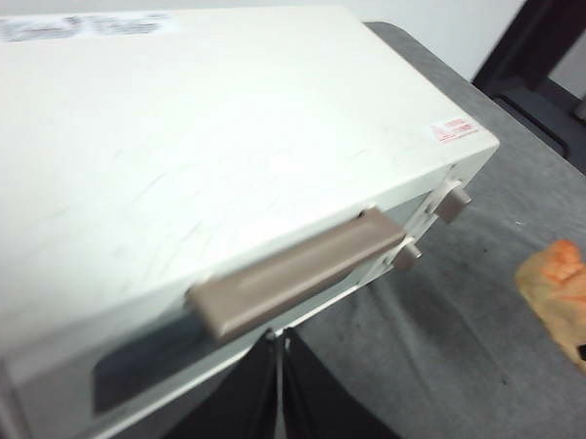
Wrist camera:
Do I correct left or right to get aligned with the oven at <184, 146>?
left
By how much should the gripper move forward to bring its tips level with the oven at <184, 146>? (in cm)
around 12.6 centimetres
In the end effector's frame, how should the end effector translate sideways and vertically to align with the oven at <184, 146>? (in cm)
left: 5.2 centimetres and up: 3.3 centimetres
